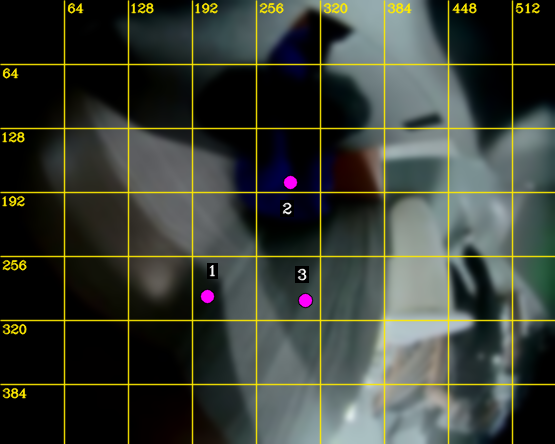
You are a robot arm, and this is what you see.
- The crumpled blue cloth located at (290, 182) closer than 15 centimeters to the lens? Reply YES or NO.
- YES
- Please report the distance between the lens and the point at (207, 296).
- Its depth is about 10.2 centimeters.
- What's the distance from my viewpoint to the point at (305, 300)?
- It's 7.3 centimeters away.
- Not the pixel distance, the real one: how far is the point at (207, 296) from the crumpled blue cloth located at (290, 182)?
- They're about 12.3 centimeters apart.
